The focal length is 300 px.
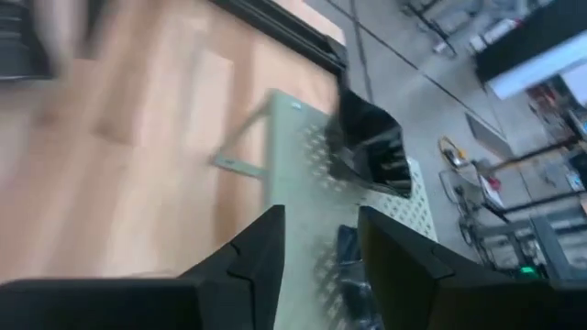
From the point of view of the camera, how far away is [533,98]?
4.473 m

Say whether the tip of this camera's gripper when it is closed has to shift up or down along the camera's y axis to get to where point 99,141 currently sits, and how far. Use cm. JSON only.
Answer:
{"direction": "up", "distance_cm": 4.3}

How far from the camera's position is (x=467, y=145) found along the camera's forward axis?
3581mm

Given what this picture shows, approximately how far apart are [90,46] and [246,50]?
212 mm

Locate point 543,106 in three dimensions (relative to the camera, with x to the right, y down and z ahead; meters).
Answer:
(3.716, -0.912, 4.361)

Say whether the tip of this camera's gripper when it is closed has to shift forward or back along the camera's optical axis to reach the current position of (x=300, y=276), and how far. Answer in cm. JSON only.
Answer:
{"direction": "forward", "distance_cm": 8.0}

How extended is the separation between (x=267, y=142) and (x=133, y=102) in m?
0.177

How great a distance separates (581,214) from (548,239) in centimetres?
30.8

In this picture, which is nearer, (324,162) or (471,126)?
(324,162)

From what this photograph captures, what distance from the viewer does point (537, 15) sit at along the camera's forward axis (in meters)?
4.364

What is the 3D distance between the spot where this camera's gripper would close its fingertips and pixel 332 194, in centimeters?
13.1

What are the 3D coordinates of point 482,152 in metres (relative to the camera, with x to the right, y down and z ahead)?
(2.398, -0.195, 3.725)

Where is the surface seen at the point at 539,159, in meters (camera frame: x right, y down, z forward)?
(2.487, -0.091, 2.962)

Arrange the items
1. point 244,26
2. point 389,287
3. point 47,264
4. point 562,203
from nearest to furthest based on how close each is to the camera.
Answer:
1. point 389,287
2. point 47,264
3. point 244,26
4. point 562,203

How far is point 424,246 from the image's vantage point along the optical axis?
0.072 m

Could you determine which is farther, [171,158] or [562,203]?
[562,203]

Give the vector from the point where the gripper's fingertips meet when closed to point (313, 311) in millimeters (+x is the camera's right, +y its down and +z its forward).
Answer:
(2, 71, 75)

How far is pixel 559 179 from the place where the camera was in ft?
10.415

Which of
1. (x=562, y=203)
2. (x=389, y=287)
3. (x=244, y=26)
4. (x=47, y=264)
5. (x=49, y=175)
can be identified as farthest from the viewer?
(x=562, y=203)

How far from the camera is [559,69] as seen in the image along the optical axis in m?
4.184

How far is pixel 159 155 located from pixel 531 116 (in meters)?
5.638

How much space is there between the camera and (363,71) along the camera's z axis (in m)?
2.702

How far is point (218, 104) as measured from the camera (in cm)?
38.2

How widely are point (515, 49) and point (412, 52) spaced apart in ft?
6.852

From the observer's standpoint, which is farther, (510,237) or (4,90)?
(510,237)

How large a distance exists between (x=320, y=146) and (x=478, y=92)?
565.9 centimetres

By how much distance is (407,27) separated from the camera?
13.171ft
